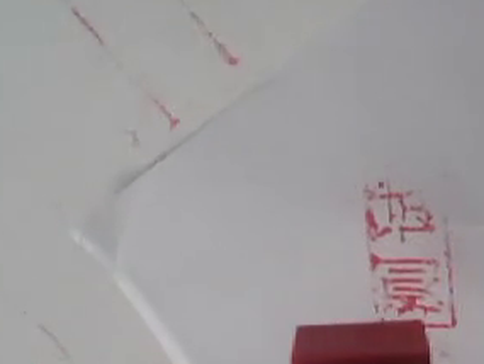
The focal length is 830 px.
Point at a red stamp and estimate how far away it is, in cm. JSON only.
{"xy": [408, 237], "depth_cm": 19.2}
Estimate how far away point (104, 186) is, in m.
0.212
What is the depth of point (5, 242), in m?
0.228
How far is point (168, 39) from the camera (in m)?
0.194
